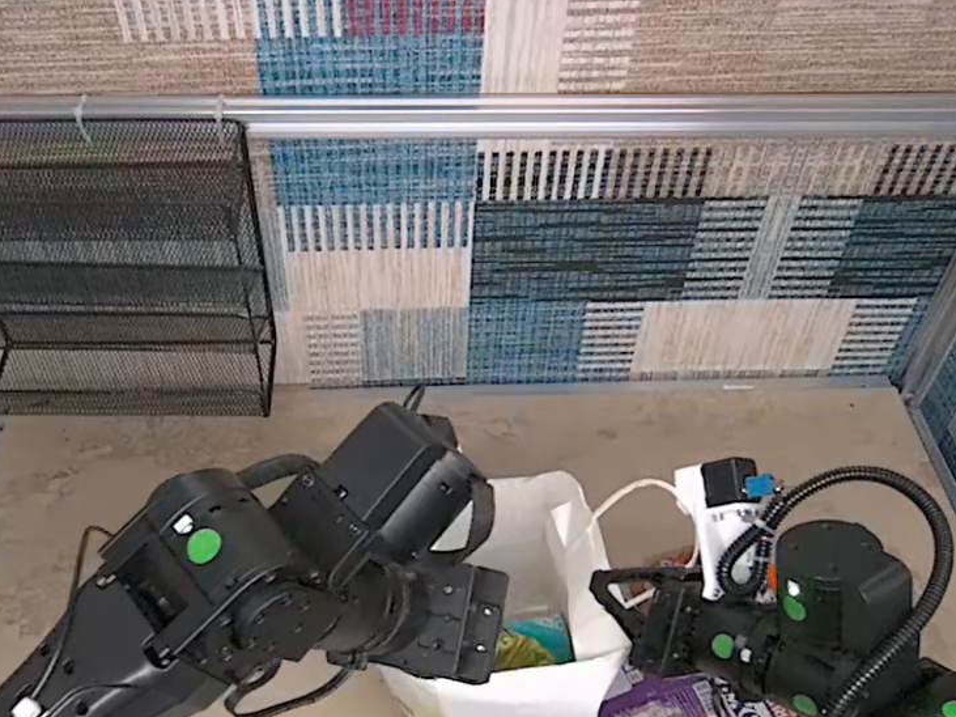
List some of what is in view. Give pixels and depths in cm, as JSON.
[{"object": "black wire shelf rack", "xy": [94, 266], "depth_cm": 113.5}]
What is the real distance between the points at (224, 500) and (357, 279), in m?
0.778
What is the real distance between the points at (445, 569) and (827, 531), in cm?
22.4
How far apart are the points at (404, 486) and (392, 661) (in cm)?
14.9
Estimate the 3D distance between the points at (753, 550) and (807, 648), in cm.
8.1
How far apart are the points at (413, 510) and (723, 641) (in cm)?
27.6
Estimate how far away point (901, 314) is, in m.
1.221
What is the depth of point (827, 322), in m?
1.228
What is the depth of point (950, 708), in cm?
54.1
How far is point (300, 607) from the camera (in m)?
0.416
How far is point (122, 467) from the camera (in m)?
1.175
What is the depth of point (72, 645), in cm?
40.9
